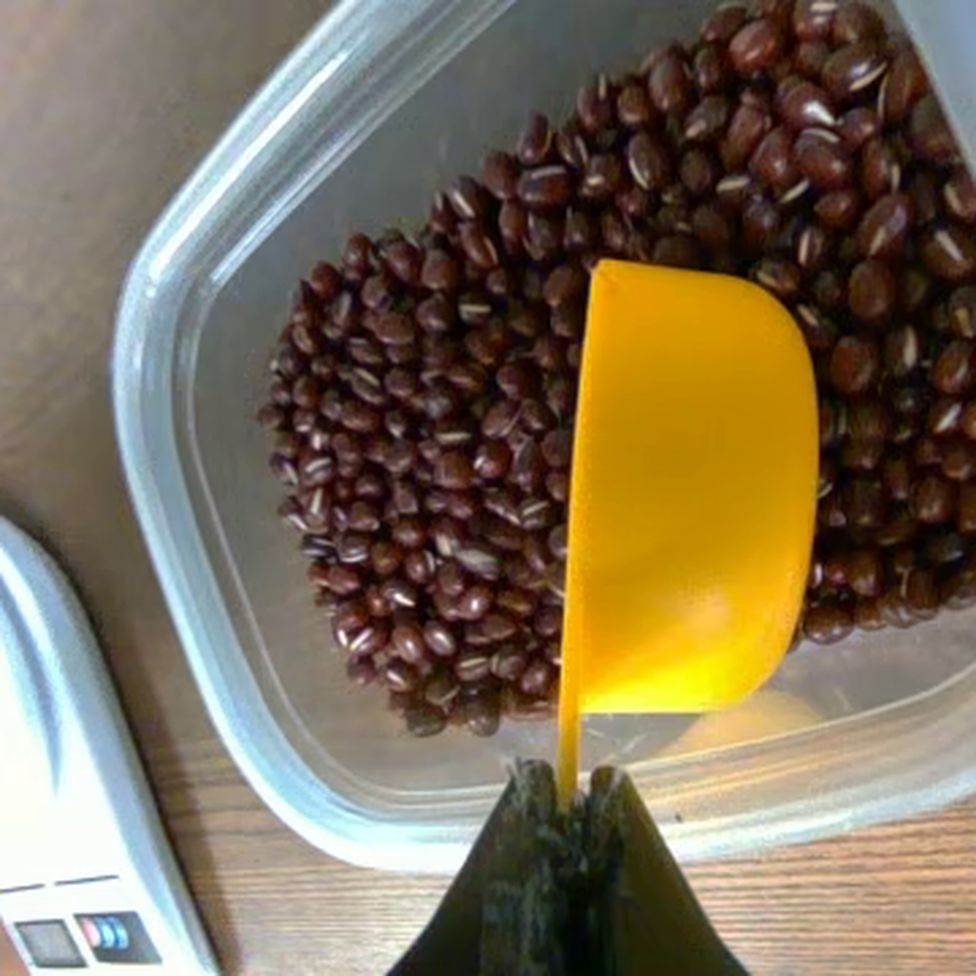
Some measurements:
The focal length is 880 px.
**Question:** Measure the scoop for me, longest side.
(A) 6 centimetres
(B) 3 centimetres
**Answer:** A

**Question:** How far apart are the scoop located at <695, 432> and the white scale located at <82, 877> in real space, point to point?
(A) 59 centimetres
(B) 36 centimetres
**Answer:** B

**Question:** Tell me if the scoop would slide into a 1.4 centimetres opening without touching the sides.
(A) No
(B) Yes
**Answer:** A

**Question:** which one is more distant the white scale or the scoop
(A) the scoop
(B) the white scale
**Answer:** B

